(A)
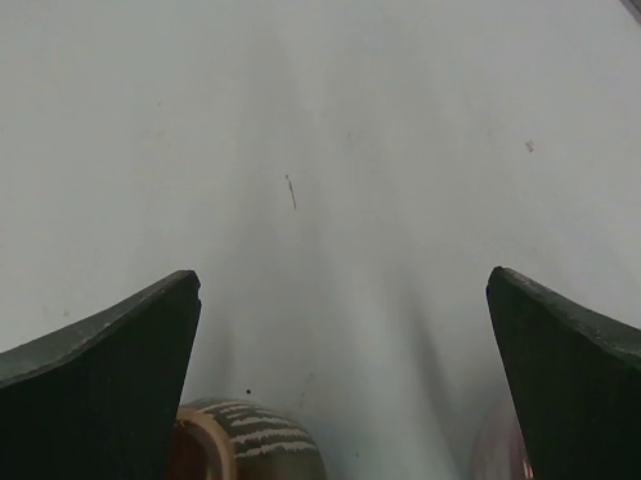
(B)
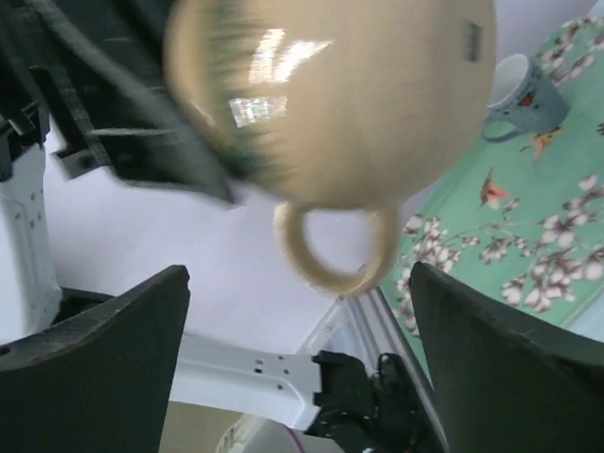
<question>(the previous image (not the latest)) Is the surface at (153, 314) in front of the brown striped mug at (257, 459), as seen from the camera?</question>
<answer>yes</answer>
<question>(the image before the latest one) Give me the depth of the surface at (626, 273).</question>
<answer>approximately 9.1 inches</answer>
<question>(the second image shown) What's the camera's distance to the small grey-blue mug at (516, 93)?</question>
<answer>approximately 18.3 inches</answer>
